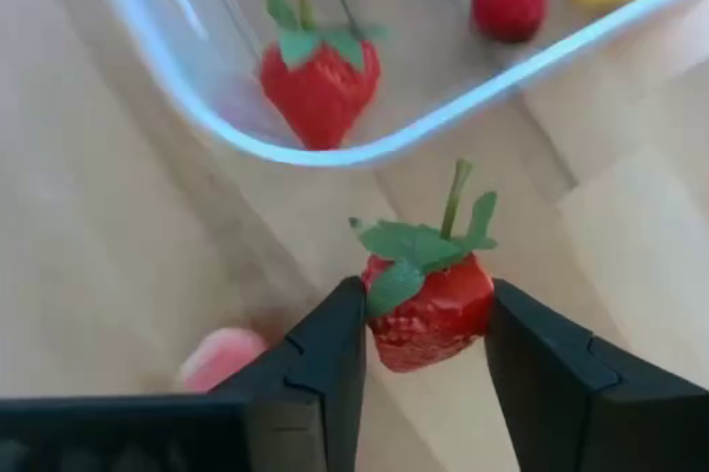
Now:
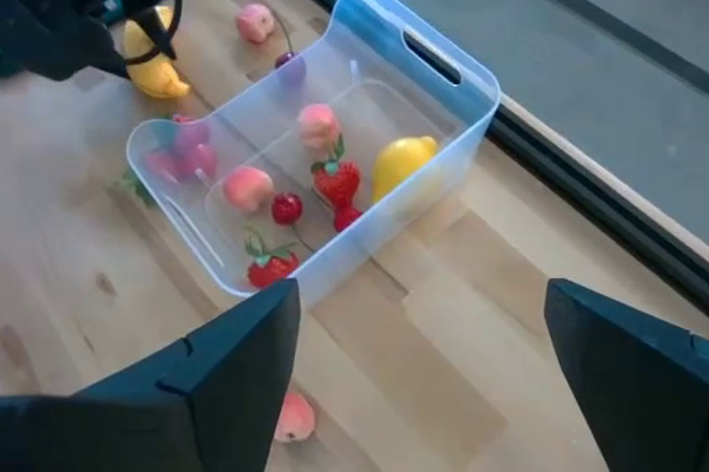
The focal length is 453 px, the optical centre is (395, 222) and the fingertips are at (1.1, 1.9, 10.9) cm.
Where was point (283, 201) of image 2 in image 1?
out of view
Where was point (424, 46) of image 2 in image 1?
out of view
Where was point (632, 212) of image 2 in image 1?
out of view
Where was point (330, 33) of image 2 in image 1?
out of view
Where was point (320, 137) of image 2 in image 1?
out of view
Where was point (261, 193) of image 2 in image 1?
out of view
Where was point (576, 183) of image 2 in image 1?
out of view
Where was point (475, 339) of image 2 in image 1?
[681, 304]
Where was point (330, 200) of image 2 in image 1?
out of view
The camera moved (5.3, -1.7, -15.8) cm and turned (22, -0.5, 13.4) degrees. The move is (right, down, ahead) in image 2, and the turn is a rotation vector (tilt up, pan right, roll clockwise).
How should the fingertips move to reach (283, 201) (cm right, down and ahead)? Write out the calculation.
Same point in image 1: out of view, so can't triangulate
Depth ≈ 31.1 cm
Right of the camera = (x - centre x) * depth / focal length = (283 - 395) * 31.1 / 453 = -7.7 cm
Down from the camera = (y - centre y) * depth / focal length = (201 - 222) * 31.1 / 453 = -1.4 cm
Offset = (right, down, depth) - fingertips = (-7.7, -1.4, 31.1) - (1.1, 1.9, 10.9) = (-8.8, -3.3, 20.2) cm
Is that point where the fingertips would close? no
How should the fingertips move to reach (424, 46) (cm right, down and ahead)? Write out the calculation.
Same point in image 1: out of view, so can't triangulate
Depth ≈ 30.7 cm
Right of the camera = (x - centre x) * depth / focal length = (424 - 395) * 30.7 / 453 = 2.0 cm
Down from the camera = (y - centre y) * depth / focal length = (46 - 222) * 30.7 / 453 = -11.9 cm
Offset = (right, down, depth) - fingertips = (2.0, -11.9, 30.7) - (1.1, 1.9, 10.9) = (0.9, -13.8, 19.8) cm
Is that point where the fingertips would close? no
